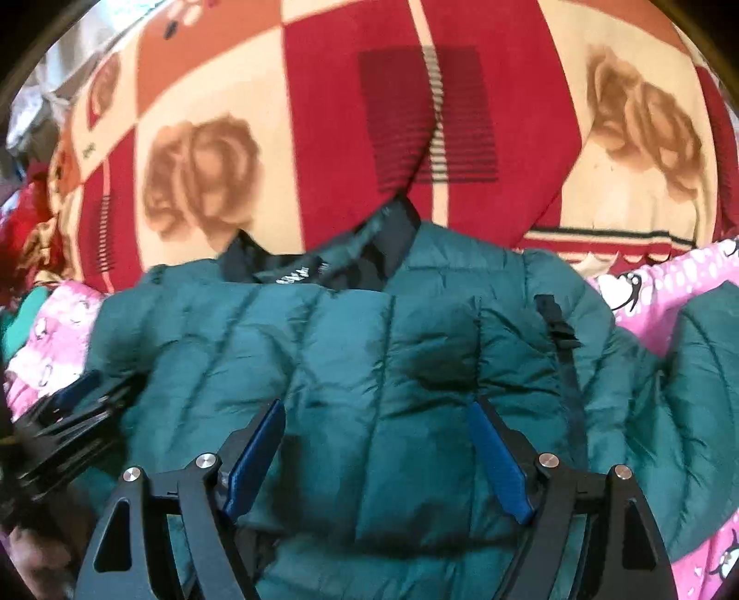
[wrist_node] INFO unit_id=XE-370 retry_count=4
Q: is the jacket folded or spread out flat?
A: It's partly folded, with a section of it doubled over the front.
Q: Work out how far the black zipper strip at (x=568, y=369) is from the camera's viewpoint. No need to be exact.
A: The camera is separated from the black zipper strip at (x=568, y=369) by 12 cm.
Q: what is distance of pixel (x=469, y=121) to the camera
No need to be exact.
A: Pixel (x=469, y=121) lies at roughly 18 cm from the camera.
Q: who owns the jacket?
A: Can't tell who owns it from the photo.
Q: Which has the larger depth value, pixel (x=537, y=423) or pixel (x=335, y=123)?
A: In terms of distance to the camera, between pixel (x=537, y=423) and pixel (x=335, y=123) the larger belongs to pixel (x=335, y=123).
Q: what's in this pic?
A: A teal quilted jacket lies on pink printed fabric in front of a red and cream rose-patterned blanket, with black and blue gripper fingers in the foreground.
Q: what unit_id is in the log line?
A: The unit_id is XE-370.
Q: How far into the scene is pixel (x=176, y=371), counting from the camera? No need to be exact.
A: The estimated depth of pixel (x=176, y=371) from the camera is 14 cm.
